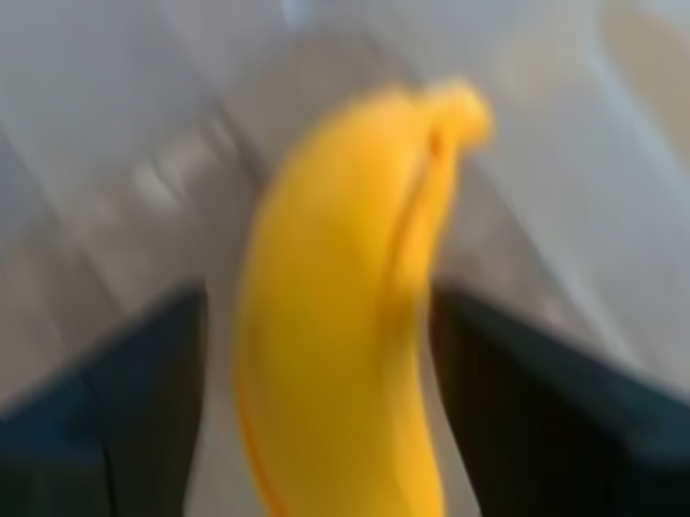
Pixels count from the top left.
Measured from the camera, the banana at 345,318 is 10.6 centimeters away.
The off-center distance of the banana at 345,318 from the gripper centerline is 0.3 centimeters to the right.
